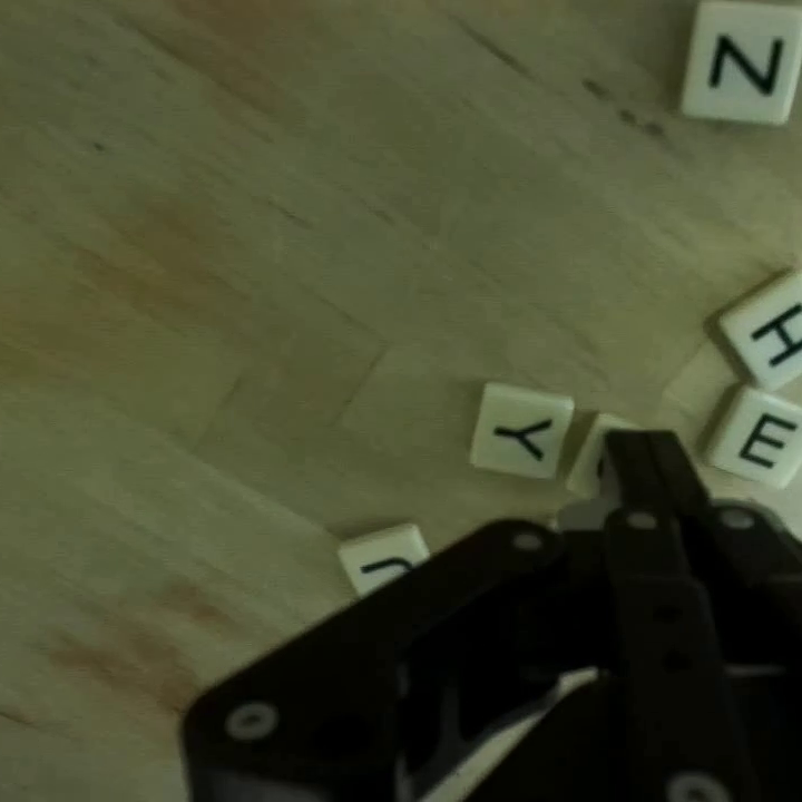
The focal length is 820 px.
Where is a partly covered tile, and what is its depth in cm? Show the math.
Pixel: (384, 556)
Endpoints: (345, 572), (422, 537)
Apparent size = √((422 − 345)² + (572 − 537)²) = 85 px
True size ≈ 1.9 cm
Distance from the camera = focal length × true size / apparent size = 820 × 1.9 / 85 = 18.3 cm
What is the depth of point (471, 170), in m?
0.153
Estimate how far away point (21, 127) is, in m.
0.150
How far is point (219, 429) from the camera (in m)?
0.175
